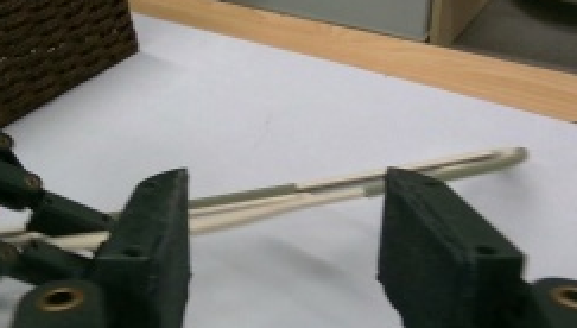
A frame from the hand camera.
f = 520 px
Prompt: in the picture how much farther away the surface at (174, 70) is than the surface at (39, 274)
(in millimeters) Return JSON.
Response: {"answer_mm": 256}

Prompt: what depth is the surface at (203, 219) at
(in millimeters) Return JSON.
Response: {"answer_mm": 289}

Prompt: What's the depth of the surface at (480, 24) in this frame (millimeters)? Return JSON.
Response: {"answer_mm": 1734}

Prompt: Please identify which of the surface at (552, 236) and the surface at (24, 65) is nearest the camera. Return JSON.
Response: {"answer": "surface at (552, 236)"}

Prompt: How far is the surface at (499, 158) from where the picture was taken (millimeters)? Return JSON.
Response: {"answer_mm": 313}

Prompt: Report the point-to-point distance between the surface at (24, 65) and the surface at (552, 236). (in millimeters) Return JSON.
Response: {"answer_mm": 390}

